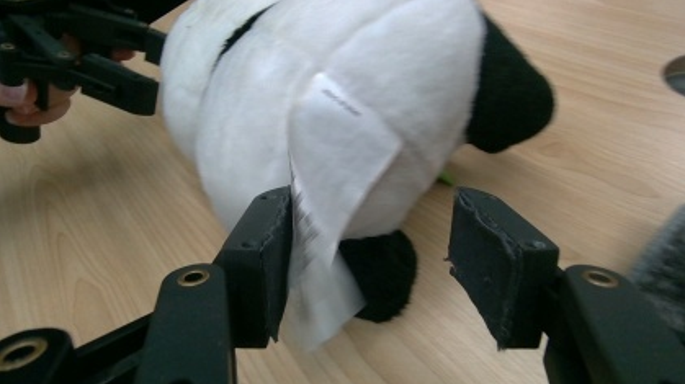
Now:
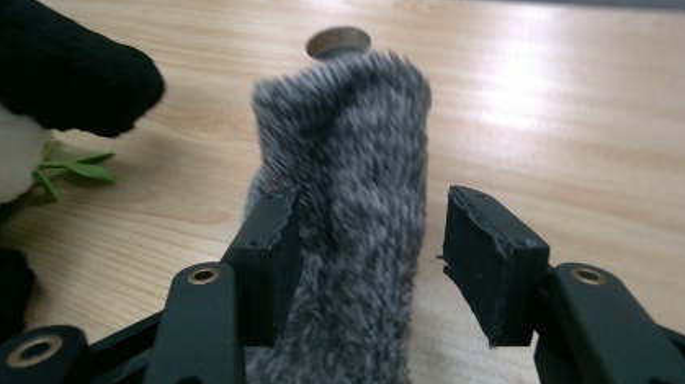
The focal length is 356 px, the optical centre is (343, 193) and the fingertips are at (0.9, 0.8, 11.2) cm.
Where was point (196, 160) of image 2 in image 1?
[539, 185]
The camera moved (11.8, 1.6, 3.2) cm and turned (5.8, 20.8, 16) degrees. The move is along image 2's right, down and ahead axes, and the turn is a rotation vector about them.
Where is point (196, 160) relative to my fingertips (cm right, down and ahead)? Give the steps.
Match in image 1: (539, 185)
Lens distortion: small
Without the rotation = (539, 185) rotated by (-5.8, -20.8, -16) degrees = (391, 189)
Shift in x = 391 − 196 = 195 px
Pixels from centre = 391 − 343 = 48 px
Depth = (focal length × move right − pixels from centre × move ahead) ÷ shift = (356 × 11.8 − 48 × 3.2) ÷ 195 = (4200.8 − 153.6) ÷ 195 = 4047.2 ÷ 195 = 20.8 cm
Right of the camera = (x − centre x) × depth ÷ focal length = (196 − 343) × 20.8 ÷ 356 = -8.6 cm
Down from the camera = (y − centre y) × depth ÷ focal length = (160 − 193) × 20.8 ÷ 356 = -1.9 cm
Offset = (right, down, depth) − fingertips = (-8.6, -1.9, 20.8) − (0.9, 0.8, 11.2) = (-9.5, -2.7, 9.6) cm
Between the fingers? no
